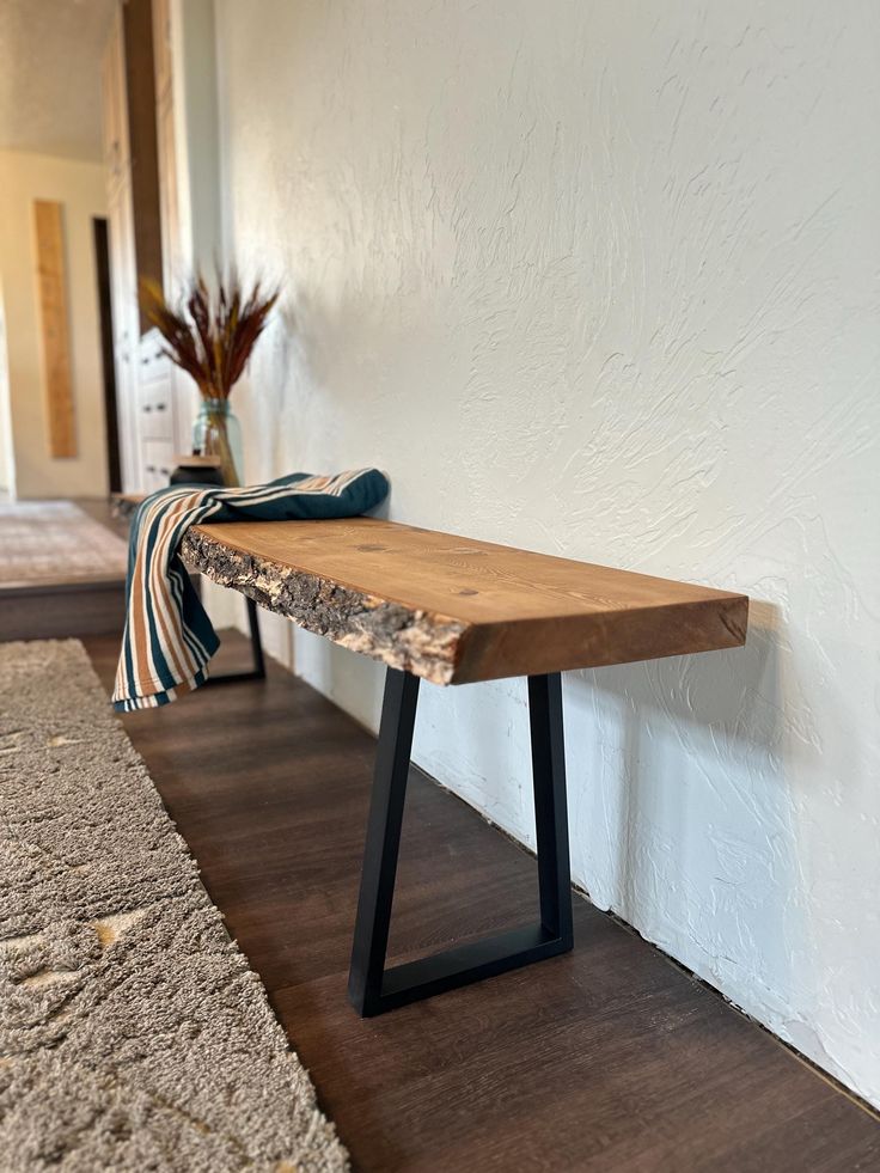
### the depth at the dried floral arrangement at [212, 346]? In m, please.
about 2.4 metres

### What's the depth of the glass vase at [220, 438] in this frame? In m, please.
about 2.4 metres

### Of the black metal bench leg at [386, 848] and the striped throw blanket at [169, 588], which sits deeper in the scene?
the striped throw blanket

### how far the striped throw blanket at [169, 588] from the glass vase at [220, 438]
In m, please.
about 0.7 metres

